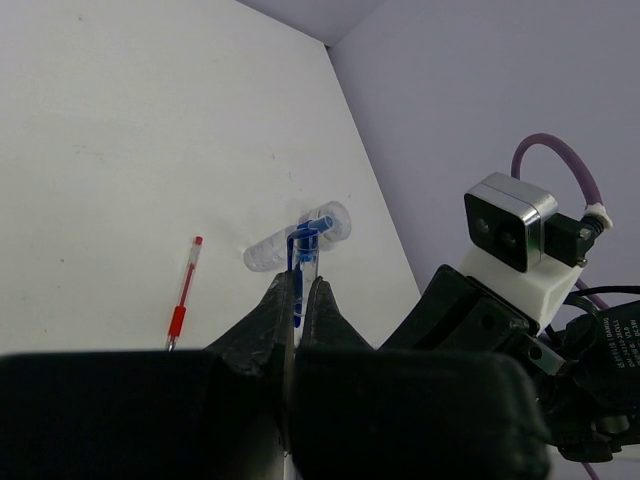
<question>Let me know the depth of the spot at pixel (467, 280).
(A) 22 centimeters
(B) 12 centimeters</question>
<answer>A</answer>
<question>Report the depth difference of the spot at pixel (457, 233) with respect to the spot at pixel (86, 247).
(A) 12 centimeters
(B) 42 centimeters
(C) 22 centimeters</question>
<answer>B</answer>
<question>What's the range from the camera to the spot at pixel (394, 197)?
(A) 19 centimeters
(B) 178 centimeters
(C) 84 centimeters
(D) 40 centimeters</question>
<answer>C</answer>
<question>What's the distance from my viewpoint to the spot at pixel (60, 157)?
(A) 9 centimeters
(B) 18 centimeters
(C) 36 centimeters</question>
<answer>C</answer>
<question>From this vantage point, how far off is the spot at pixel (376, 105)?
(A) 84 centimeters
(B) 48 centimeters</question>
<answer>A</answer>
